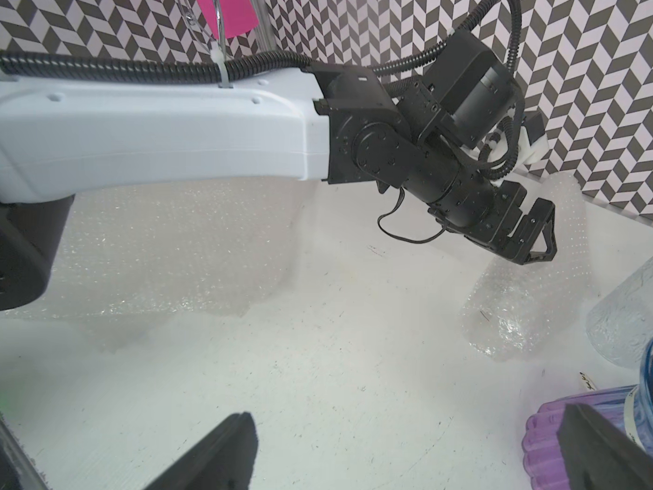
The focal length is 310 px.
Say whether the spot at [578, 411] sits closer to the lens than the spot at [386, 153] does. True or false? true
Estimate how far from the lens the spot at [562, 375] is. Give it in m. 0.328
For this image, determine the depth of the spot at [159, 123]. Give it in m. 0.197
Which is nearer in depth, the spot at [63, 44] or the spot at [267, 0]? spot at [63, 44]
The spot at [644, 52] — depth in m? 0.337
